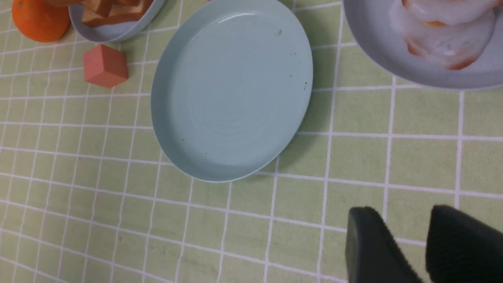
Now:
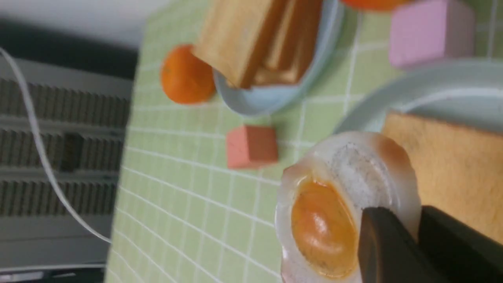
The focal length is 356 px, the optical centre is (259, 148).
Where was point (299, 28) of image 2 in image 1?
out of view
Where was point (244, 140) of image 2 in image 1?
[99, 58]
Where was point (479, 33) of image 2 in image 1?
out of view
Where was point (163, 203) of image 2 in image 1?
[8, 141]
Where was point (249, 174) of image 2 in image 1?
[103, 93]
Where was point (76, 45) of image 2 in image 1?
out of view
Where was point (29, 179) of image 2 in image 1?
out of view
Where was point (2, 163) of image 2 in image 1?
out of view
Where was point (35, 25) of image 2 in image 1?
out of view
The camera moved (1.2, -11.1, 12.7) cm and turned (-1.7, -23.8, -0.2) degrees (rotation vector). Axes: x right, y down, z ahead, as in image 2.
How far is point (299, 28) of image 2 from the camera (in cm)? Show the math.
Match in image 1: out of view, so can't triangulate
Estimated depth ≈ 30.3 cm
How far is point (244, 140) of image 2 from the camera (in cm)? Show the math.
Match in image 1: (99, 58)
Lens distortion: small
With the camera's turn undone = (99, 58) rotated by (1.7, 23.8, 0.2) degrees = (256, 55)
Parallax in y = 55 - 140 = -85 px
Pixels from centre = 55 - 148 = -93 px
Depth = (focal length * move down - pixels from centre * move ahead) / parallax = (356 * (-11.1) - (-93) * 12.7) / (-85) = (-3951.6 - (-1181.1)) / (-85) = -2770.5 / (-85) = 32.6 cm
